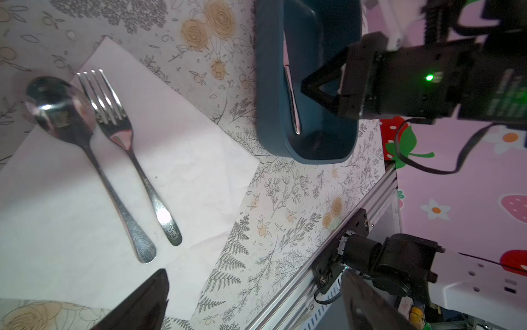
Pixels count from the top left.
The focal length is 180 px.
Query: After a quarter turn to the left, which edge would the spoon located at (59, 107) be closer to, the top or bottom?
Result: Bottom.
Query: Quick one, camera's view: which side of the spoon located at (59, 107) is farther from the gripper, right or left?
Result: Left.
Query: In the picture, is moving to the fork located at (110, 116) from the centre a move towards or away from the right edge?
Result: Away from.
